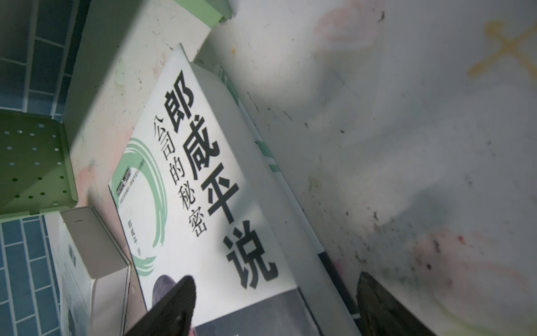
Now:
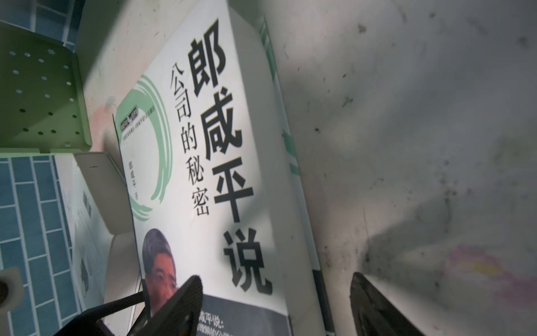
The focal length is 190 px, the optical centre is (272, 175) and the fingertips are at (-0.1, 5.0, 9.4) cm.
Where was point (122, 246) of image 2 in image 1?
[106, 290]
